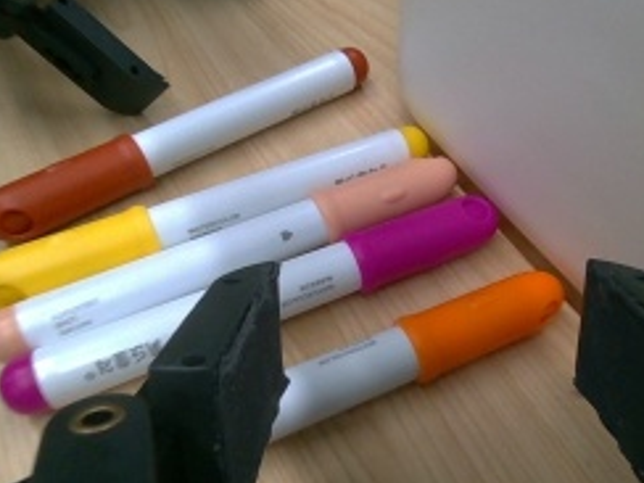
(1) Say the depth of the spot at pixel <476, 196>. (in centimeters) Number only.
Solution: 18.0
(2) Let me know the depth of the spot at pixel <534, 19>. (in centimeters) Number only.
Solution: 12.3
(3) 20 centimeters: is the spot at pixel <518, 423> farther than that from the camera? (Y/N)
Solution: N.
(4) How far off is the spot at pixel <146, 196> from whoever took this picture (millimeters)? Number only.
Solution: 188
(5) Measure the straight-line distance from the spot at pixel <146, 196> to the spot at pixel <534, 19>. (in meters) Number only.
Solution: 0.125
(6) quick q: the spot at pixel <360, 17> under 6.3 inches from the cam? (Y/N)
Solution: N.
